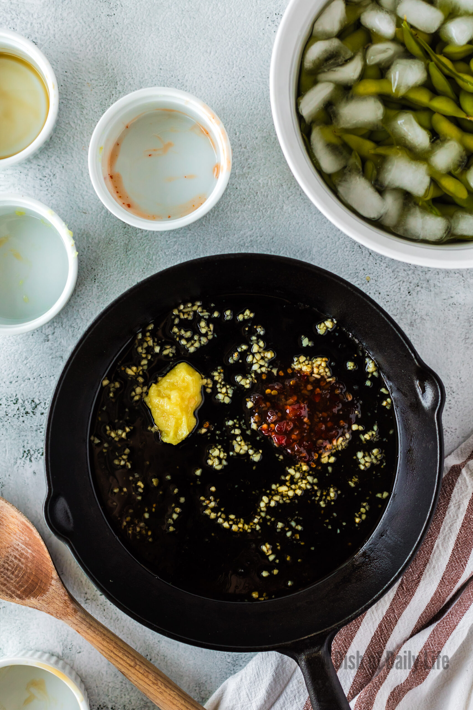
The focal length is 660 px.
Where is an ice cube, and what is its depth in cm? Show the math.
Position in the image: (422, 225)
Edge pixels: (398, 222), (449, 229)
Apparent size = √((449 − 398)² + (229 − 222)²) = 51 px
Actual size ≈ 2.9 cm
Depth = focal length × actual size ÷ apparent size = 660 × 2.9 ÷ 51 = 37.5 cm
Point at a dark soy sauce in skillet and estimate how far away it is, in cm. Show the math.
Position in the image: (235, 491)
Edge pixels: (237, 600), (244, 297)
Apparent size = √((244 − 237)² + (600 − 297)²) = 303 px
Actual size ≈ 20.5 cm
Depth = focal length × actual size ÷ apparent size = 660 × 20.5 ÷ 303 = 44.7 cm
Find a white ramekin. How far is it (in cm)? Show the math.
Position in the image: (134, 111)
Edge pixels: (89, 163), (226, 133)
Apparent size = √((226 − 89)² + (163 − 133)²) = 140 px
Actual size ≈ 8.8 cm
Depth = focal length × actual size ÷ apparent size = 660 × 8.8 ÷ 140 = 41.5 cm
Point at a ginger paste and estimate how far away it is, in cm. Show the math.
Position in the image: (176, 402)
Edge pixels: (167, 443), (184, 362)
Apparent size = √((184 − 167)² + (443 − 362)²) = 83 px
Actual size ≈ 5.5 cm
Depth = focal length × actual size ÷ apparent size = 660 × 5.5 ÷ 83 = 43.7 cm
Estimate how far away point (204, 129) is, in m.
0.428
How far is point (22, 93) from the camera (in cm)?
43.4
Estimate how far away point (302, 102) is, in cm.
36.5
